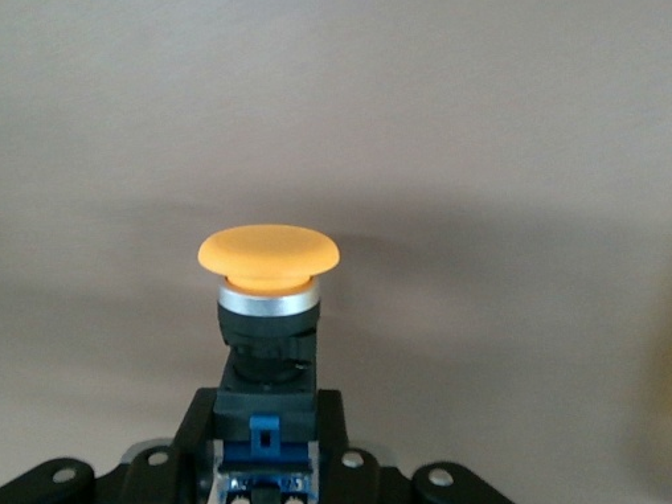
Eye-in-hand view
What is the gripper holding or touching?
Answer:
Nothing that can be clearly seen.
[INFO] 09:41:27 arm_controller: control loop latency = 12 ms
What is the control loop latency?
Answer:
The control loop latency is 12 ms.
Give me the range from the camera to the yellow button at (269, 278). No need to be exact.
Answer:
14 centimeters
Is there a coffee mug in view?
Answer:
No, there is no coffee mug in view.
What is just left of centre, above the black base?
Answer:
A yellow mushroom-shaped push button.
